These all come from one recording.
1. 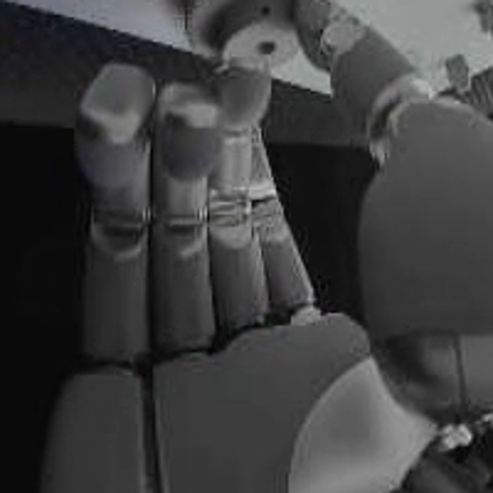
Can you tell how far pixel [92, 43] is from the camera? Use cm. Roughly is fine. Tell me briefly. 13 cm from the camera.
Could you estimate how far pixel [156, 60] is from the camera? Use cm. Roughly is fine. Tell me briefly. That's 16 cm.
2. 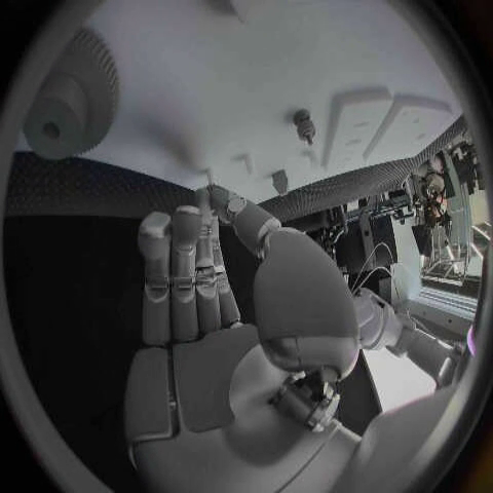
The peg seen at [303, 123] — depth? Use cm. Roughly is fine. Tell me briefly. It's roughly 8 cm from the lens.
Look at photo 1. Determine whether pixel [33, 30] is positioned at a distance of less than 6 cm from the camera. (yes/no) no
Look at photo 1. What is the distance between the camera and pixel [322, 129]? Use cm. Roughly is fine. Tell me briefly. The depth is 36 cm.
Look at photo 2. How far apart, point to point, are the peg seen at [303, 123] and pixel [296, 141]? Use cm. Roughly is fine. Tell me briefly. I'd say 3 cm.
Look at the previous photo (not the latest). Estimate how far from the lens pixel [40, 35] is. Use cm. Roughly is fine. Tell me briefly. 12 cm from the camera.
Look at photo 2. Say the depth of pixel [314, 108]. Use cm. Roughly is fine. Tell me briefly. Roughly 8 cm from the viewpoint.
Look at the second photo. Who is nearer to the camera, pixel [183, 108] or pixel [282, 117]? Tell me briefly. pixel [183, 108]
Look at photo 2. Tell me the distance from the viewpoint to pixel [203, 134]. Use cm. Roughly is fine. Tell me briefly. Looks like 9 cm.
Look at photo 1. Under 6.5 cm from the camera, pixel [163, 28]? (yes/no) no
